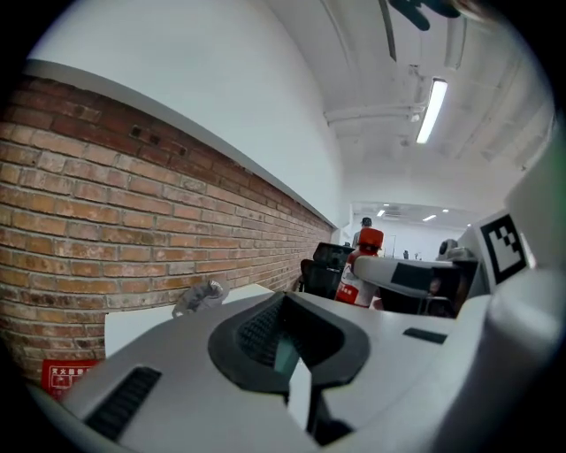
The estimated depth of the bottle near <348, 289> from the camera is 13 cm.
For the spot at <181, 255> versus the spot at <350, 187>, closer to the camera is the spot at <181, 255>.
The distance between the lens and the spot at <345, 221> is 300 cm.
